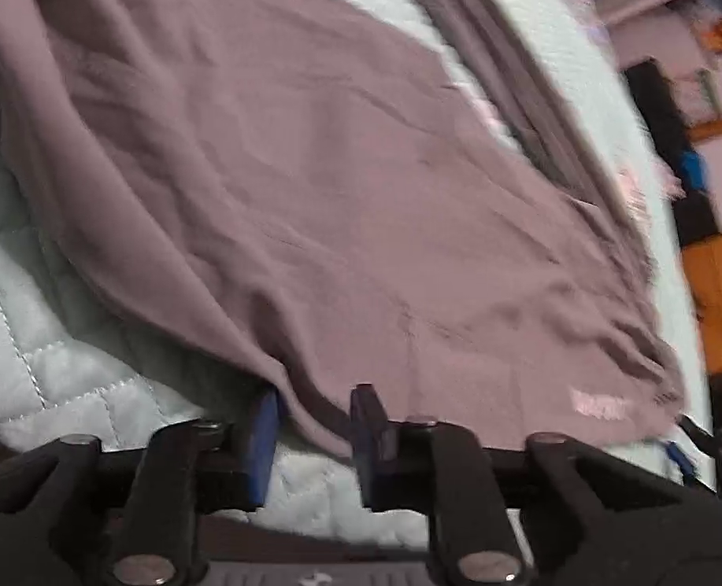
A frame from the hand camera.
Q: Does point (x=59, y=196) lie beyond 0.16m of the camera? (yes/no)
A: No.
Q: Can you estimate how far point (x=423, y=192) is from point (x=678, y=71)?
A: ~2.851m.
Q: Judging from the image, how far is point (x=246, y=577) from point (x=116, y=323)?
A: ~0.100m.
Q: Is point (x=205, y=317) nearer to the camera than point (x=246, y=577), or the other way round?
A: Point (x=246, y=577).
